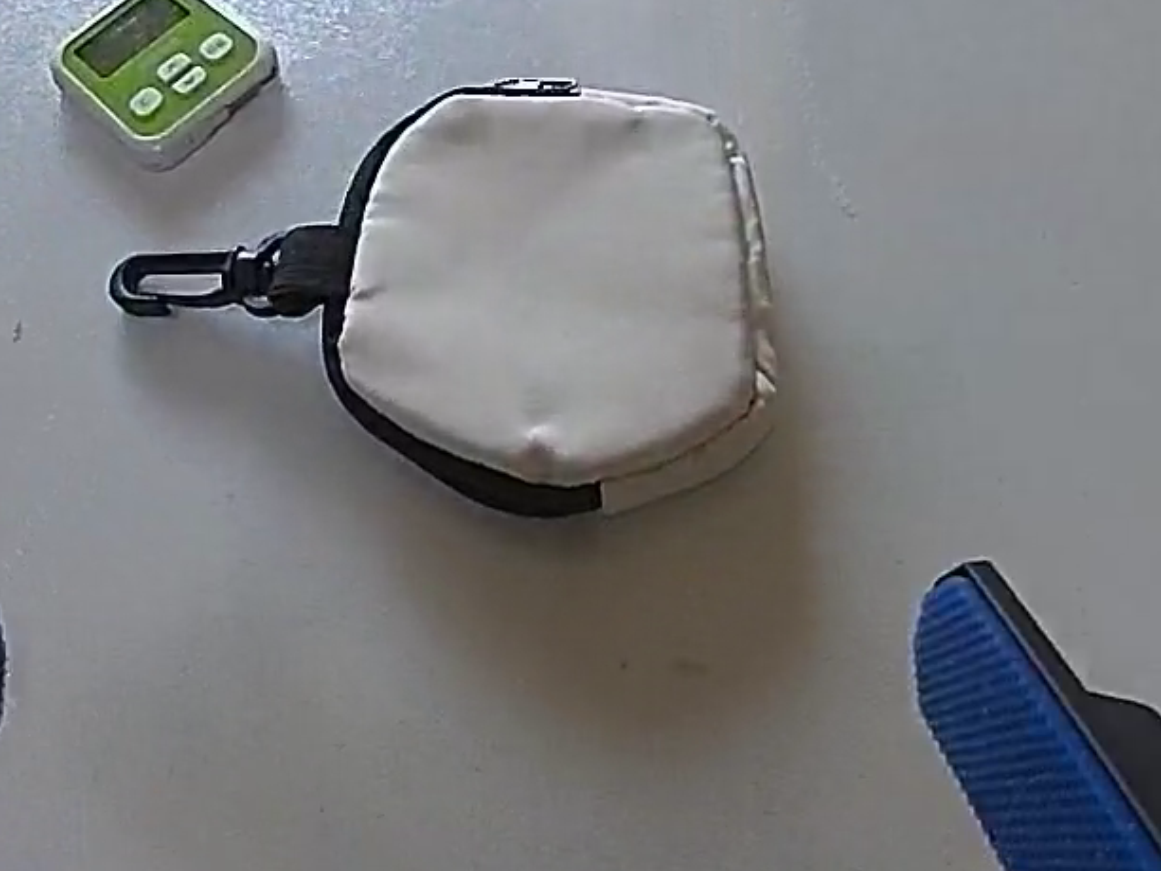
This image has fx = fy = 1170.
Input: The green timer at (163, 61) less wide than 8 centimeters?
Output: yes
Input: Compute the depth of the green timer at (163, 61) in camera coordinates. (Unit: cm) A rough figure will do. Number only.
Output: 25
